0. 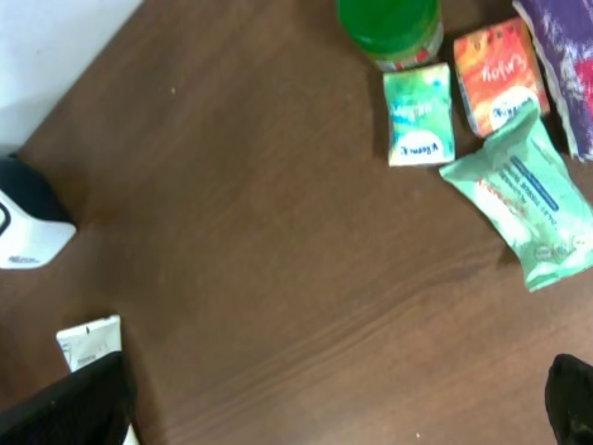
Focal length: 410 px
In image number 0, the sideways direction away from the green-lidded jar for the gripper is left.
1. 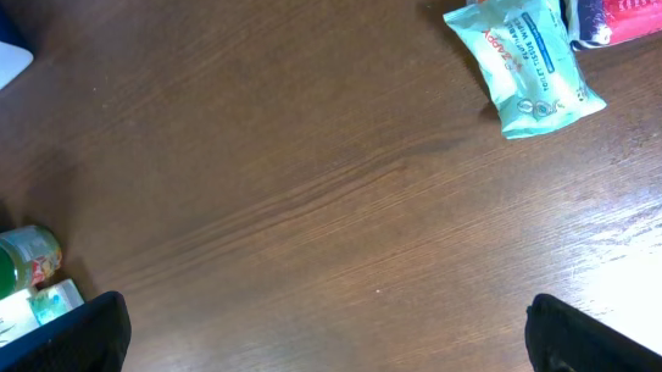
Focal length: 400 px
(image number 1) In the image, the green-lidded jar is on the left.
